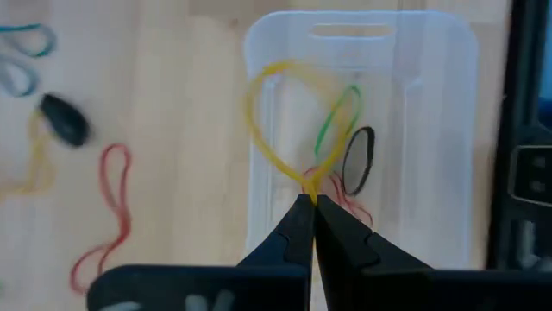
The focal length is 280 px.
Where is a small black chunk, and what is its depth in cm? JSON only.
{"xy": [70, 125], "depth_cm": 25.0}
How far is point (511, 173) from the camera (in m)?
0.23
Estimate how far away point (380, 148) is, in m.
0.24
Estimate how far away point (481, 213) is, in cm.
23.9
